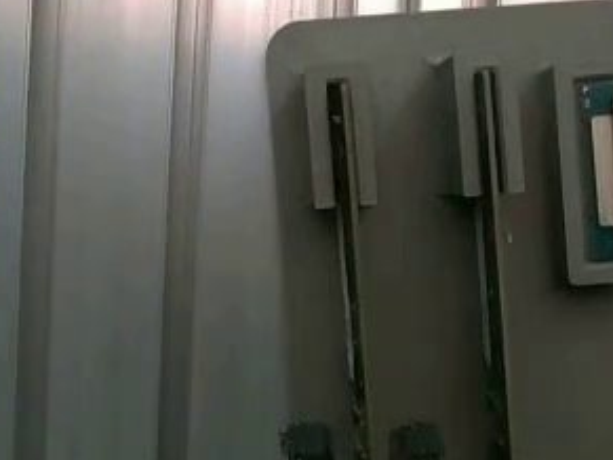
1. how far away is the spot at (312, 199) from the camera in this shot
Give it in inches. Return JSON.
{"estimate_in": 8.0}
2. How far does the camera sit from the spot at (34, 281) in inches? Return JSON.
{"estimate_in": 9.0}
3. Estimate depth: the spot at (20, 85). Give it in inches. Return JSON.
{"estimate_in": 8.9}
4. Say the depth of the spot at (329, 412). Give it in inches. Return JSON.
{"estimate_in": 8.9}
